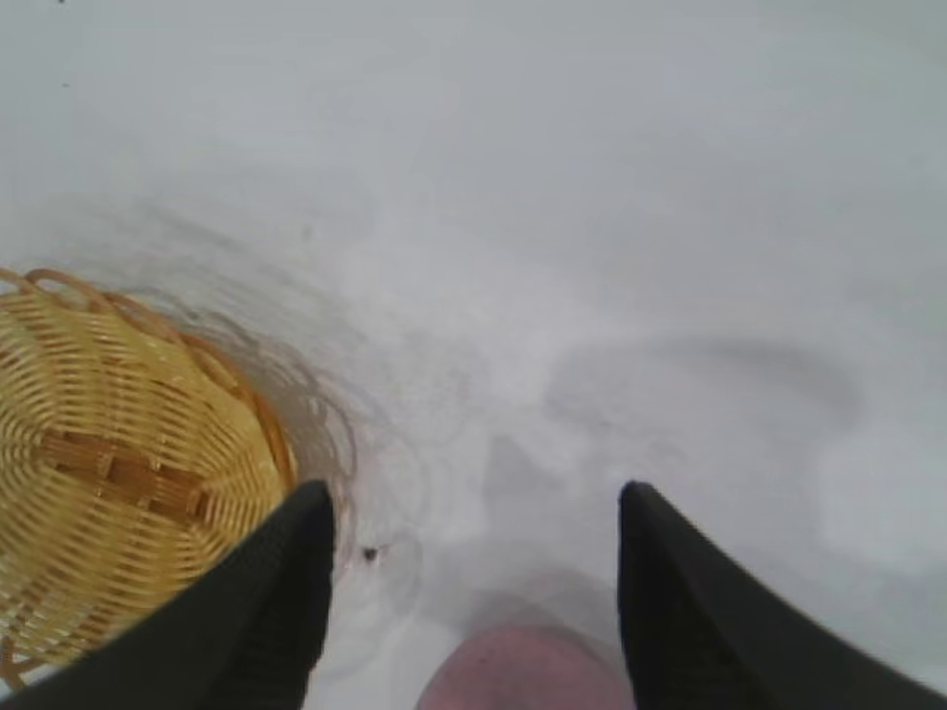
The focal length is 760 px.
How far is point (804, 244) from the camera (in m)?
0.220
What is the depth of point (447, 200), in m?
0.252
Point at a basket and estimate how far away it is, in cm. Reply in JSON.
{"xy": [126, 490], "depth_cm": 26.1}
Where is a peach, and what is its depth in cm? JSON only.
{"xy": [526, 673], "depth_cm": 21.4}
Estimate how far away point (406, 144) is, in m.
0.259
